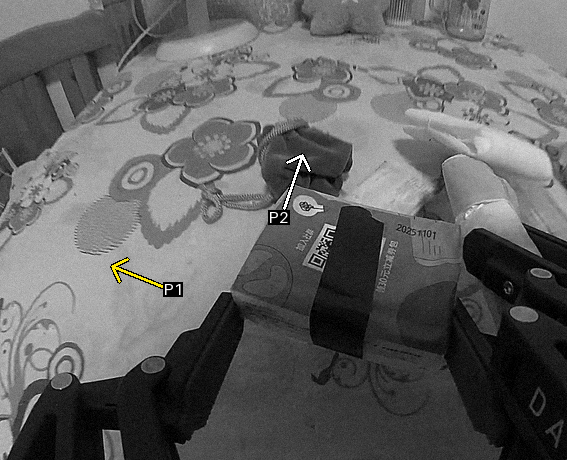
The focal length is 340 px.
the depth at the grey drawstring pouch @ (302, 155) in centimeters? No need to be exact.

20 cm.

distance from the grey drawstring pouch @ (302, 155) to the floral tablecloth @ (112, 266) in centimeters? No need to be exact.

14 cm.

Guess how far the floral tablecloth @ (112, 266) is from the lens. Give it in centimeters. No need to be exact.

20 cm.

